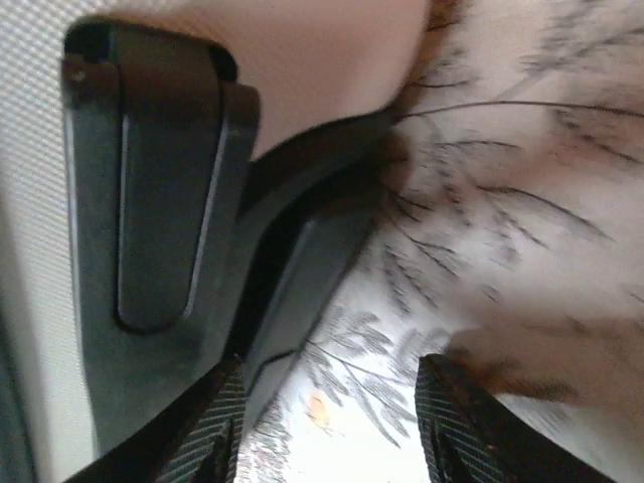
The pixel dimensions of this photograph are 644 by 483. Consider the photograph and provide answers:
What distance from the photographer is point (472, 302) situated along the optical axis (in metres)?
0.087

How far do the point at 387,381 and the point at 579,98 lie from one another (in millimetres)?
82

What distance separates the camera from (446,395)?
0.074m

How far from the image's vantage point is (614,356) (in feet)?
0.208

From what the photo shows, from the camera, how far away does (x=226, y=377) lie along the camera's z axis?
0.081 metres

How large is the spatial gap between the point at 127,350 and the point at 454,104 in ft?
0.297

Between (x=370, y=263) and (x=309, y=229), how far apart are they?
0.028m

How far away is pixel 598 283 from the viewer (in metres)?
0.065

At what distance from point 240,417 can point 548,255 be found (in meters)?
0.075

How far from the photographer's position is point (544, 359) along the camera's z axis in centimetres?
7.3

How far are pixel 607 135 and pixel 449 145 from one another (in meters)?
0.033

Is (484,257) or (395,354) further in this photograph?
(395,354)

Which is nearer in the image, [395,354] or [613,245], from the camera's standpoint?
[613,245]

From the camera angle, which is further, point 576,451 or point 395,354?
point 395,354

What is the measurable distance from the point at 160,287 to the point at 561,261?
75 millimetres

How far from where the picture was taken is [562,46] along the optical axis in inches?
2.73

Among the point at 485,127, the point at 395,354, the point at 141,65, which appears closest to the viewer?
the point at 141,65

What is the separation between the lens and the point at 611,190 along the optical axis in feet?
0.208

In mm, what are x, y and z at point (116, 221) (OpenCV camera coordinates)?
(-34, -4, 63)

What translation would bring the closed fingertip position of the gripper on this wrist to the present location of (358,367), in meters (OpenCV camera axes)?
(0.009, 0.006, 0.027)

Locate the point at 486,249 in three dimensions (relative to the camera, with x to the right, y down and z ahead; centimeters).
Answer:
(3.5, 0.1, 8.3)

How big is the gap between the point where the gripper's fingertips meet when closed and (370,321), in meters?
0.027

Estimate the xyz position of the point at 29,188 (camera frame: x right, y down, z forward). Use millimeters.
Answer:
(-50, -10, 65)

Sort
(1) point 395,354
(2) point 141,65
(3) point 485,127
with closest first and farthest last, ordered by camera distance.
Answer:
(2) point 141,65, (3) point 485,127, (1) point 395,354

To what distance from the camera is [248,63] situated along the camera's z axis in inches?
2.88

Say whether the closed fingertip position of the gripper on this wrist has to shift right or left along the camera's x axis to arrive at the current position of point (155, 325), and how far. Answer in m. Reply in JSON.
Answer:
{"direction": "left", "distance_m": 0.037}

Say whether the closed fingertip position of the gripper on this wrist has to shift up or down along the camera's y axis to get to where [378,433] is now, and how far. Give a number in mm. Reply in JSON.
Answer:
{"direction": "down", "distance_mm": 24}
